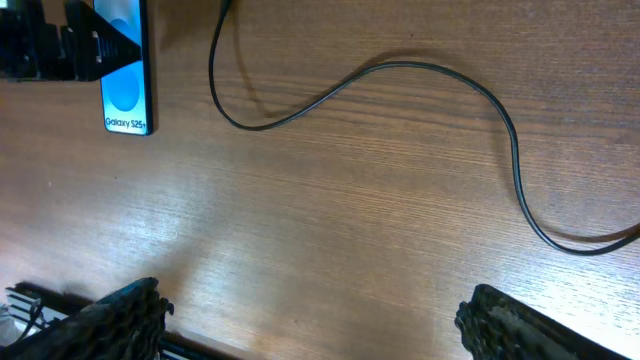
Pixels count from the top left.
Of the surface at (214, 89) and the surface at (131, 161), the camera is farther from the surface at (131, 161).
The estimated depth of the surface at (272, 149) from the camera is 34.2 centimeters.
Out of the surface at (240, 327) and the surface at (249, 123), the one further from the camera is the surface at (240, 327).
Measured from the camera, the surface at (90, 234) is 47.2 centimeters away.
The surface at (273, 283) has a depth from the camera of 37.4 centimeters.
